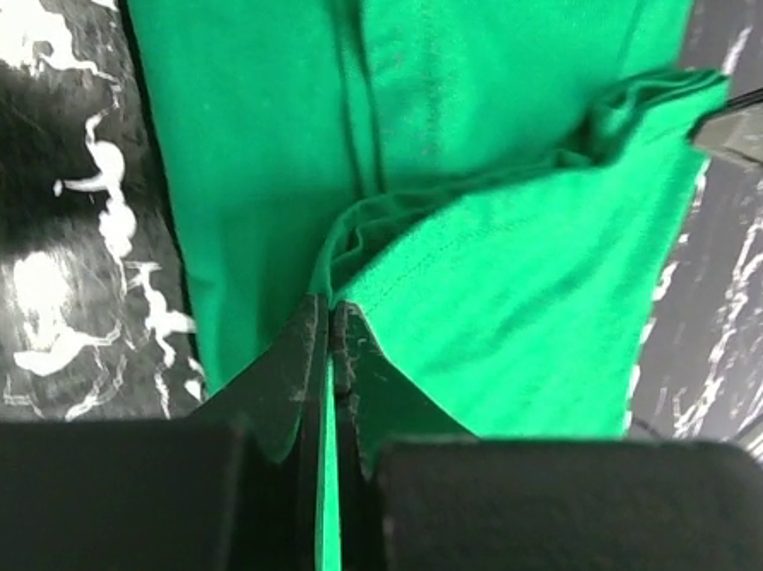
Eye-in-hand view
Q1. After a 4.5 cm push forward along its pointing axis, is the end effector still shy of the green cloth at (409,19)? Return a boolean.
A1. true

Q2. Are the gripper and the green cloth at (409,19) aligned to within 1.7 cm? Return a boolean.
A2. false

